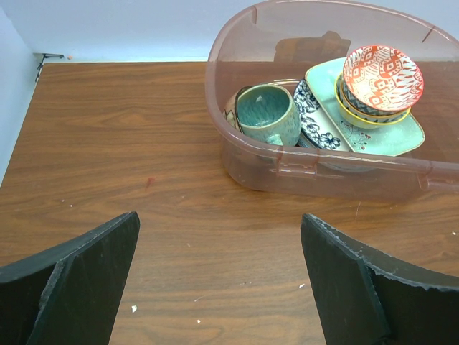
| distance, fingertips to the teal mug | 33.2 centimetres |
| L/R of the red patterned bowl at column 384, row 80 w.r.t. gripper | Right |
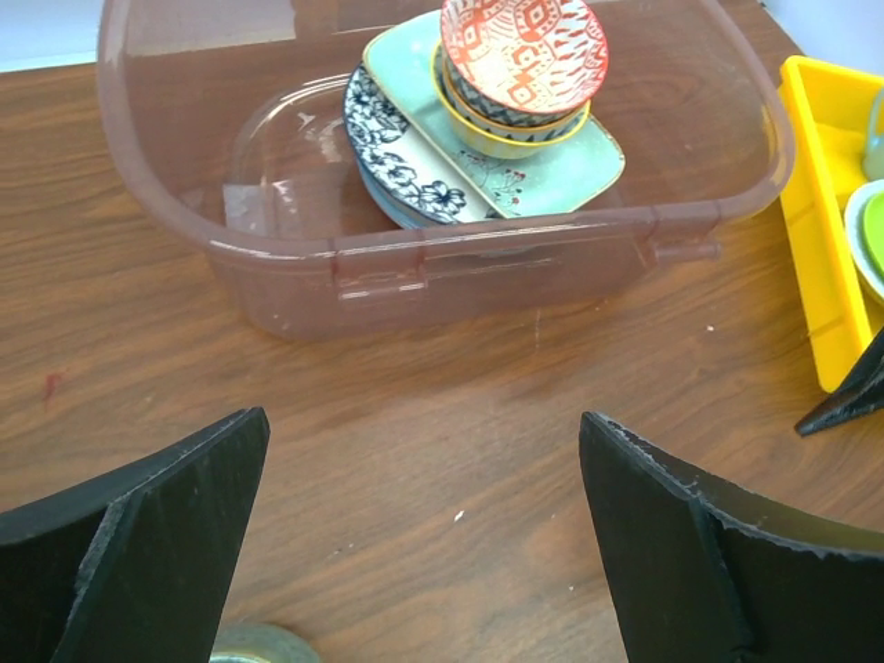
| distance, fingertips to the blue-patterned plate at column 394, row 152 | 32.8 centimetres |
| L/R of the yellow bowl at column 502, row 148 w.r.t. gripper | Right |
